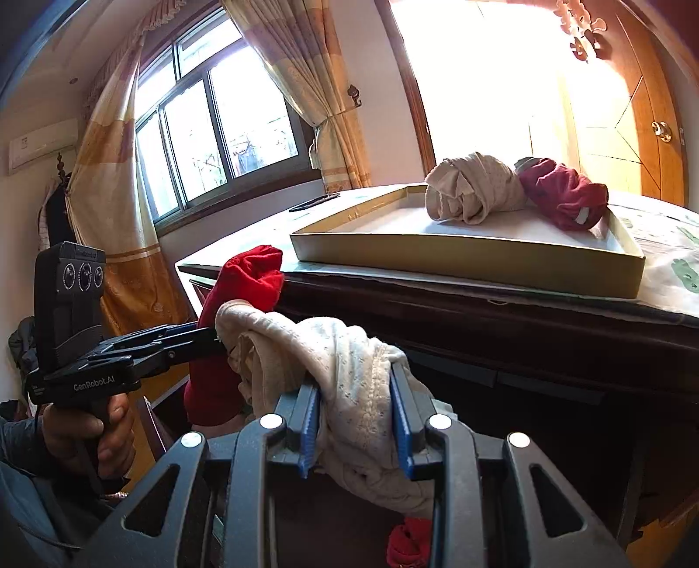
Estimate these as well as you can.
Operator: Quick one: depth of the spot at x=217, y=221, in cm? Tell me briefly.
Robot: Maybe 152.6 cm.
Operator: Which is the more distant of the spot at x=243, y=276 and the spot at x=230, y=97? Answer in a sentence.
Robot: The spot at x=230, y=97 is deeper.
Operator: distance from camera to the spot at x=405, y=84, in cm? Tell me briefly.
Robot: 94.0 cm, roughly.
Operator: Quick check: how far is the spot at x=243, y=276 from the spot at x=217, y=221, in cm? Tell me briefly.
Robot: Roughly 165.0 cm in a straight line.
Operator: What distance separates the spot at x=491, y=441 from the camera, in cm? Tell me briefly.
Robot: 7.0 cm or so.
Operator: how far away is the spot at x=401, y=114 from the camera in this shot
(Unit: cm) Answer in a sentence.
Robot: I'd estimate 102.9 cm.
Operator: What's the distance from my viewpoint to the spot at x=549, y=177, in cm? Answer in a sentence.
Robot: It's about 21.2 cm away.
Operator: What's the 3D distance the spot at x=401, y=114 to the spot at x=230, y=97, in cm? Tell me briefly.
Robot: Estimated: 108.5 cm.
